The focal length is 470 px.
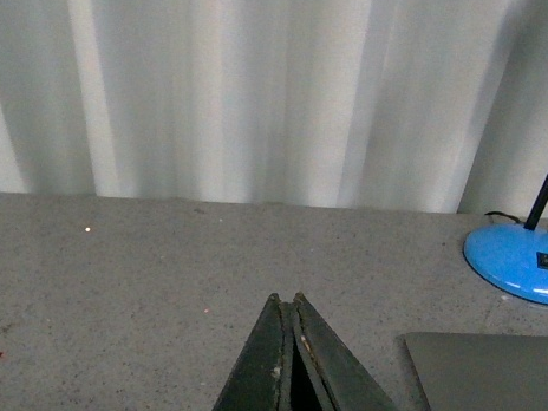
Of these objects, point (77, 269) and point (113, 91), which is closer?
point (77, 269)

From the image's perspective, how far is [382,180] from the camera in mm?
660

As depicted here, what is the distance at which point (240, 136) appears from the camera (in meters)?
0.595

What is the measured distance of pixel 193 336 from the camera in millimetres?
427

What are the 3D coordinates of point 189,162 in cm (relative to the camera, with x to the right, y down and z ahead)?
(-11.3, -5.7, 62.2)

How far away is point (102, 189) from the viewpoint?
2.057 feet

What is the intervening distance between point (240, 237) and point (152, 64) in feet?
0.771

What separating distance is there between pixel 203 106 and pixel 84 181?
0.678 feet

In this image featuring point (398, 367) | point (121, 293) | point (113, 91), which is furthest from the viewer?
point (113, 91)

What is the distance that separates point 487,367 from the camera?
1.396ft

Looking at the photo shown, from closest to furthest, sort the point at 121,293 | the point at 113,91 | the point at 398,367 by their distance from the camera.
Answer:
the point at 398,367 < the point at 121,293 < the point at 113,91

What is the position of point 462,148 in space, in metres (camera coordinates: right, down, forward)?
(0.236, -0.072, 0.613)

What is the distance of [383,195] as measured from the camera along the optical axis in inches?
26.29

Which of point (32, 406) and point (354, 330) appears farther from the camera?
point (354, 330)

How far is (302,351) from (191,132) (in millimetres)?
543

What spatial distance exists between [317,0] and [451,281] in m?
0.345

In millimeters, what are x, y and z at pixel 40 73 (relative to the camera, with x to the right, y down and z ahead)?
(-290, -164, 564)

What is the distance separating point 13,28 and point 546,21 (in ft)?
2.013

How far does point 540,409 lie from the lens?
39.4cm

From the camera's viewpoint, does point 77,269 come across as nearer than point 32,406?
No

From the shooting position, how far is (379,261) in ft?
1.823

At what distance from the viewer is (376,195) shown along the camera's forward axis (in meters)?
0.666

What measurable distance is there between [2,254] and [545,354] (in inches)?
22.03
